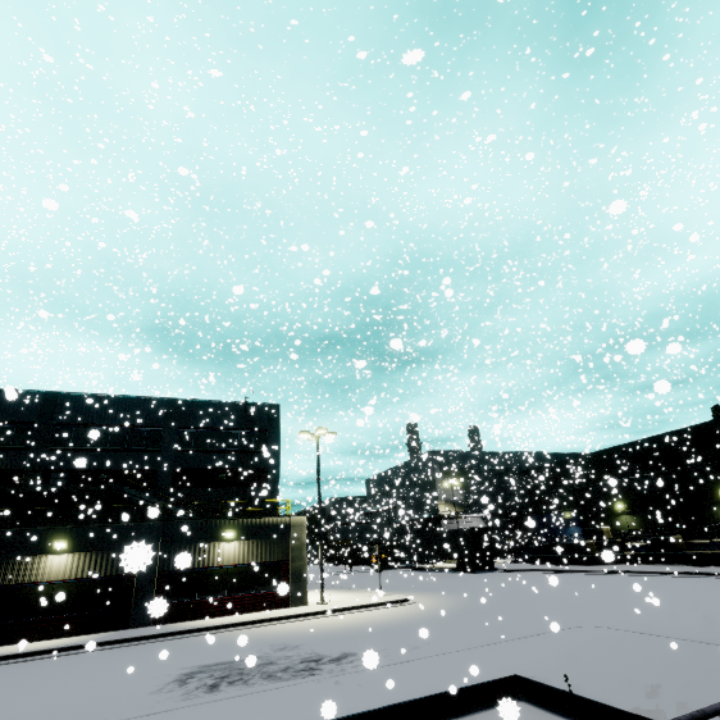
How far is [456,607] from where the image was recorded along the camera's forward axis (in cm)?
1931

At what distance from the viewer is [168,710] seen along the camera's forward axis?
320 inches

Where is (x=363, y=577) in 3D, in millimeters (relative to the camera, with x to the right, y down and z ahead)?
(380, 24471, 44703)

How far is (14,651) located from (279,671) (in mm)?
13069

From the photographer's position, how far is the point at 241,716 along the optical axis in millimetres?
7510

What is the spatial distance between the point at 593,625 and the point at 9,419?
1400 inches

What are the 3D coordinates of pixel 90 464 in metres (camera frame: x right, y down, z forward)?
(-19.10, 7.56, 29.06)

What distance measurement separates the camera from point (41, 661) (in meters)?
15.2

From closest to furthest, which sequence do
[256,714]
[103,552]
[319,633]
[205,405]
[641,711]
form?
[641,711]
[256,714]
[319,633]
[103,552]
[205,405]

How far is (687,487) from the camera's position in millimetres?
29574

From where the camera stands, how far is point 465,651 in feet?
34.8

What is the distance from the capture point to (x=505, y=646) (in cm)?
1077

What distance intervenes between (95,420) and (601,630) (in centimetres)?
3272

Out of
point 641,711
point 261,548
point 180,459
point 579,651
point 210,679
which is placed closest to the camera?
point 641,711

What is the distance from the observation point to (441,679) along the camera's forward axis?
859 centimetres

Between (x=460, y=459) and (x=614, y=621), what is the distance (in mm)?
46832

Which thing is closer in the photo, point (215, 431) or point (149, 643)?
point (149, 643)

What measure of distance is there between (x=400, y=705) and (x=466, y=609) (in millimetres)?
13081

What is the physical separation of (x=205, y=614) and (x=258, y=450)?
13838 millimetres

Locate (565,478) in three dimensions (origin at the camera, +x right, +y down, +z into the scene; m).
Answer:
(25.10, 14.70, 48.97)

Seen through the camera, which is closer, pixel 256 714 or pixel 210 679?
pixel 256 714

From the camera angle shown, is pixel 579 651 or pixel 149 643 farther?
pixel 149 643

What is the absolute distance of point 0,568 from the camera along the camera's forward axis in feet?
62.9
